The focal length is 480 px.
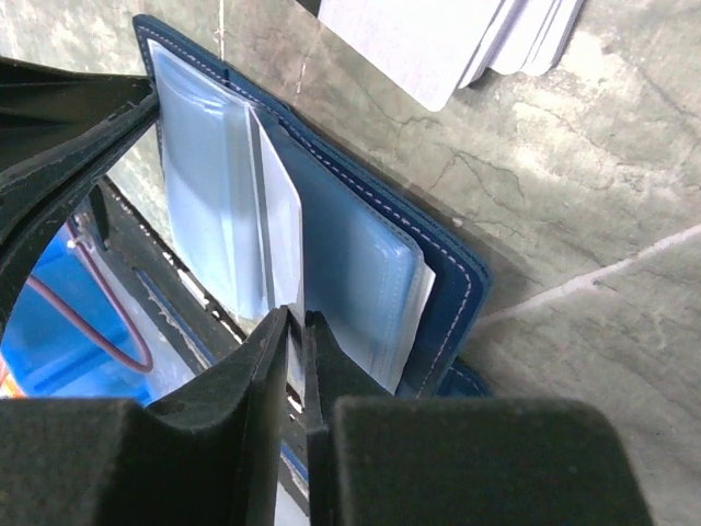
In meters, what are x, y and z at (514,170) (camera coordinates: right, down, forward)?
(0.032, -0.018, 0.095)

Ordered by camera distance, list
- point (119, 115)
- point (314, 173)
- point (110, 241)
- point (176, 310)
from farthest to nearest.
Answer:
1. point (110, 241)
2. point (176, 310)
3. point (119, 115)
4. point (314, 173)

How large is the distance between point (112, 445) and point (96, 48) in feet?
0.789

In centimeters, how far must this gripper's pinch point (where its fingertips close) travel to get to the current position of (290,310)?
0.6

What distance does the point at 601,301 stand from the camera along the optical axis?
9.5 centimetres

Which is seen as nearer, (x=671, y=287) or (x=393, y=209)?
(x=671, y=287)

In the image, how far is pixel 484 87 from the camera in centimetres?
9.1

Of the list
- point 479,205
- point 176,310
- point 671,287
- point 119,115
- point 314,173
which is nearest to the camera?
point 671,287

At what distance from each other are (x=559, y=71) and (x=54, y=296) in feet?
1.113

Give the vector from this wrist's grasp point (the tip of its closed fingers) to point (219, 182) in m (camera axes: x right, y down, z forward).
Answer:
(-0.028, -0.046, 0.011)

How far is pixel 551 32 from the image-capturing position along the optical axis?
0.076 m

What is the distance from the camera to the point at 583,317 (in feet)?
0.326

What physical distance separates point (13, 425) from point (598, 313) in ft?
0.319

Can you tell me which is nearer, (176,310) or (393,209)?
(393,209)

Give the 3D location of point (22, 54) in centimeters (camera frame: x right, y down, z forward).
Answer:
(-23.1, -14.7, 31.4)

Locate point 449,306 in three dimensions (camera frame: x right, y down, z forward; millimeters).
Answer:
(23, 10, 114)

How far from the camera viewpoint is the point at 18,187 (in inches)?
5.22

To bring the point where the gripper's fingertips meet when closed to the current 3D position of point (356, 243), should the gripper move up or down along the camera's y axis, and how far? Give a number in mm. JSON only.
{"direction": "up", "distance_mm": 23}

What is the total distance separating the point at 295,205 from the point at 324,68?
3.5 centimetres

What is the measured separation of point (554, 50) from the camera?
77mm

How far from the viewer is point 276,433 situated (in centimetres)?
10.3

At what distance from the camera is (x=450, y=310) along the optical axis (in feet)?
0.375

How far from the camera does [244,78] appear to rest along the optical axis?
14.1cm

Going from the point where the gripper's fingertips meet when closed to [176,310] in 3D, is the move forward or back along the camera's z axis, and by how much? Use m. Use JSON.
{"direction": "forward", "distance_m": 0.172}

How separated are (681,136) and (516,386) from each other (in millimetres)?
70

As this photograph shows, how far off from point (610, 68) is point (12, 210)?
0.154 meters

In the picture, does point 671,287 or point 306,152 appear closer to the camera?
point 671,287
